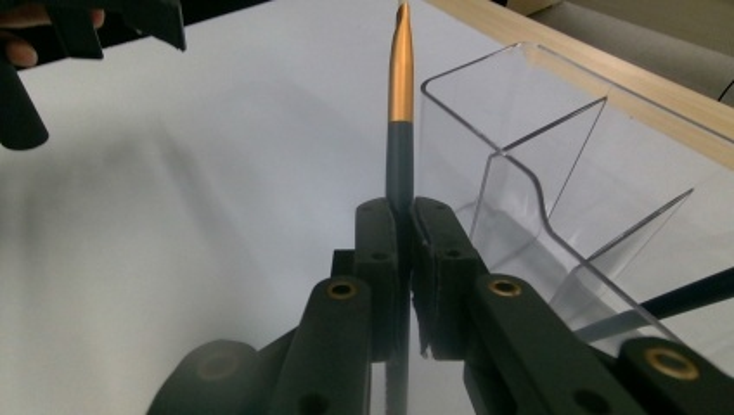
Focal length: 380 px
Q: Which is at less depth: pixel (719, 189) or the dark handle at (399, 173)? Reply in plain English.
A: The dark handle at (399, 173) sits closer.
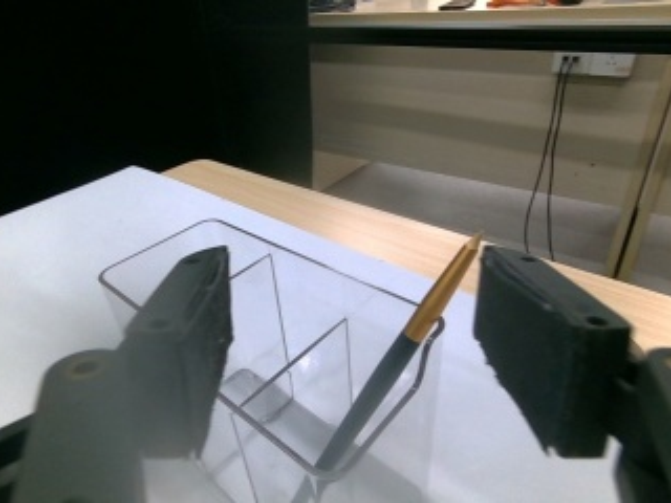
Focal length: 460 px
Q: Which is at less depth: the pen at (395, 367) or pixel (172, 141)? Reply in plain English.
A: The pen at (395, 367) sits closer.
